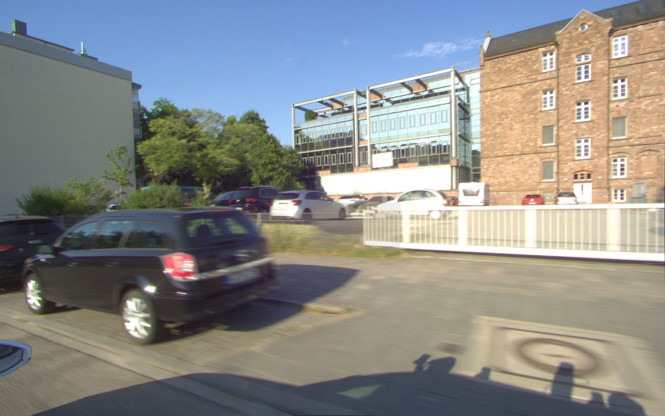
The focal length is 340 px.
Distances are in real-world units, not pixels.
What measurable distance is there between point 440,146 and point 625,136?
719 inches

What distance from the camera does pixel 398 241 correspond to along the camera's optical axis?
27.8ft

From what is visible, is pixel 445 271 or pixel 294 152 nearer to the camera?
pixel 445 271

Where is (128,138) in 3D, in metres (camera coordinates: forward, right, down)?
(37.39, -22.52, -8.05)

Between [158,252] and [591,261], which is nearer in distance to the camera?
[158,252]

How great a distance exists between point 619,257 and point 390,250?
4.37 meters

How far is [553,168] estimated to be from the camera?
1476 inches

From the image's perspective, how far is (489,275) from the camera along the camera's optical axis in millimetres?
6173

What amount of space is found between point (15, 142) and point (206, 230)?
36093mm

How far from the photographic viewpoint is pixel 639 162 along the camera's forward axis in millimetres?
33422

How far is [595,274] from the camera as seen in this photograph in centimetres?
596

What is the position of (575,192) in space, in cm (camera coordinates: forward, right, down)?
(3600, 2564, -224)

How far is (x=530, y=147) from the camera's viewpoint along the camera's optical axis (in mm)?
38331

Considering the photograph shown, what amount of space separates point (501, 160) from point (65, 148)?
151ft

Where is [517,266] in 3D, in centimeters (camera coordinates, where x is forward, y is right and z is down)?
(676, 368, 99)

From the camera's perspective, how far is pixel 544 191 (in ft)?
124

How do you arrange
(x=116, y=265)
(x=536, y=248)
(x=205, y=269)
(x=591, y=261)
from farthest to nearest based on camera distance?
(x=536, y=248), (x=591, y=261), (x=116, y=265), (x=205, y=269)

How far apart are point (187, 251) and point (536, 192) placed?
1668 inches

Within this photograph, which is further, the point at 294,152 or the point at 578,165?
the point at 294,152

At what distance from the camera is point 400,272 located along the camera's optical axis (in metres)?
6.71

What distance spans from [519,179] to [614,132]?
9.41m

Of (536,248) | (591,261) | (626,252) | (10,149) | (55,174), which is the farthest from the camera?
(55,174)

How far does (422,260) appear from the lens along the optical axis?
7606 millimetres
